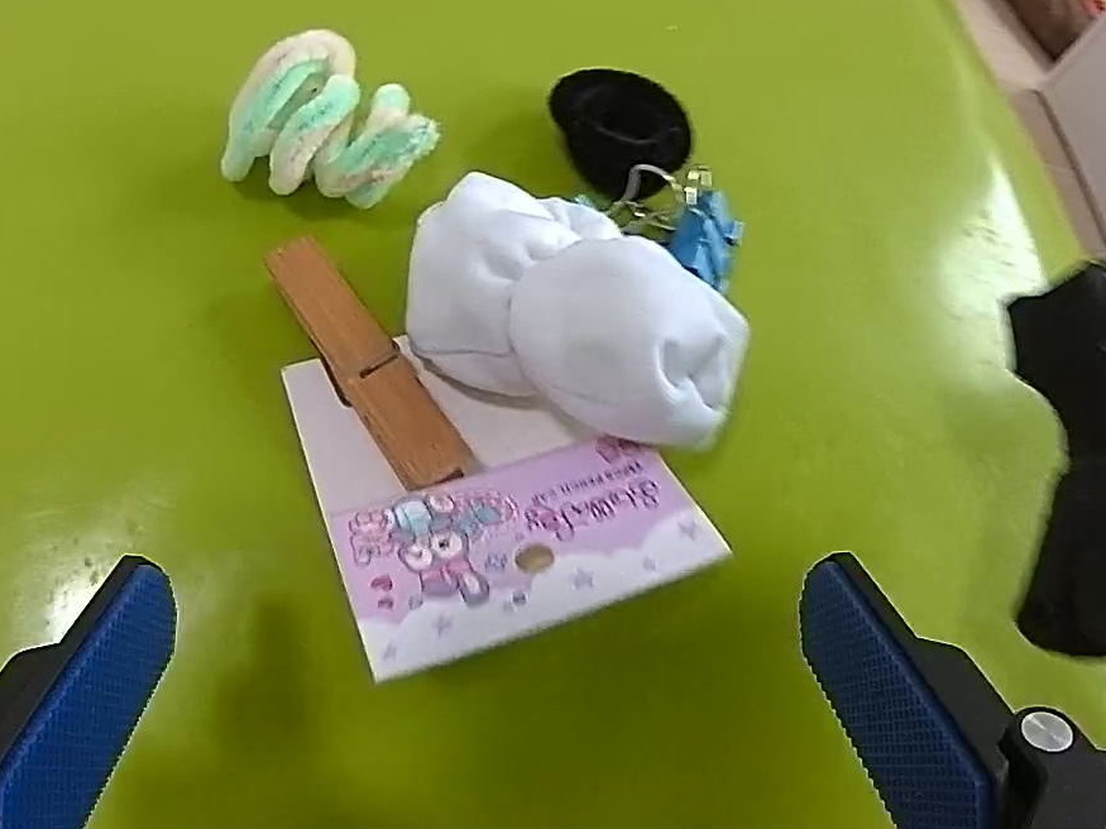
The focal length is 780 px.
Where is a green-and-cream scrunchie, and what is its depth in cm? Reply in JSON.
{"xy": [329, 125], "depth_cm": 16.0}
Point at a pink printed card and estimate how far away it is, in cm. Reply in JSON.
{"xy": [531, 525], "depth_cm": 13.4}
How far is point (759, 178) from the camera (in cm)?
20.4
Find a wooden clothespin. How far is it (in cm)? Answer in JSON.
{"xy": [367, 365], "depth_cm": 15.2}
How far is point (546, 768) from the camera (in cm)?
13.9
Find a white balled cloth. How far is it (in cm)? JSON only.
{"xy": [582, 308], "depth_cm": 13.3}
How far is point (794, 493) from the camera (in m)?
0.169
